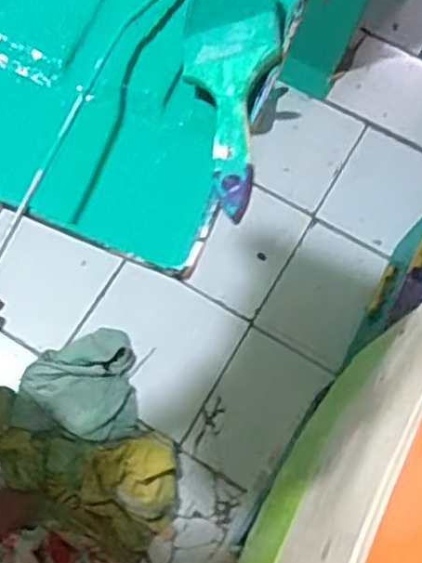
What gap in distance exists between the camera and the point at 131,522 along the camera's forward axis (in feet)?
4.222

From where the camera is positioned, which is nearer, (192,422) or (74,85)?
(74,85)

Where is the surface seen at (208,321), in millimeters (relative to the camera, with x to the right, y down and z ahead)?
(-8, 87, 1501)

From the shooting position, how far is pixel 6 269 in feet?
4.757

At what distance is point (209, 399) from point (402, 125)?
3.170ft

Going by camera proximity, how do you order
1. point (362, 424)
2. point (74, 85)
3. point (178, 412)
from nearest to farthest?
point (74, 85)
point (362, 424)
point (178, 412)

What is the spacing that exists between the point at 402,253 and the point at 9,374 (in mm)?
853

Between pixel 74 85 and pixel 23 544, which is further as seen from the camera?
pixel 23 544

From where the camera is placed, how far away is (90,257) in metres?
1.478

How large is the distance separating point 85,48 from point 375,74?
1.566m

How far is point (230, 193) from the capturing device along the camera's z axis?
442 mm

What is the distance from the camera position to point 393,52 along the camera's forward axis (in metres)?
1.947

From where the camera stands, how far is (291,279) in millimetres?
1564

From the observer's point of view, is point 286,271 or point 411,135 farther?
point 411,135

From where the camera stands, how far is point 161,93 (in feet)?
1.723

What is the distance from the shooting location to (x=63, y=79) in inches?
20.75

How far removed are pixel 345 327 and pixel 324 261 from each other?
163 mm

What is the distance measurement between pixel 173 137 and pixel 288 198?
1150mm

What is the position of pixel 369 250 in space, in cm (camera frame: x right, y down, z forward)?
(35.2, -7.2, 159.2)

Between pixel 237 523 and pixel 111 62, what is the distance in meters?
1.059

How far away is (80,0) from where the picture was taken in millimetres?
541

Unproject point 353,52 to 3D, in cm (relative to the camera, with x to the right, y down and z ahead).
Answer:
(41.6, -68.0, 205.7)

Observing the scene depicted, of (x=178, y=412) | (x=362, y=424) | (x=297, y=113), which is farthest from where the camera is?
(x=297, y=113)
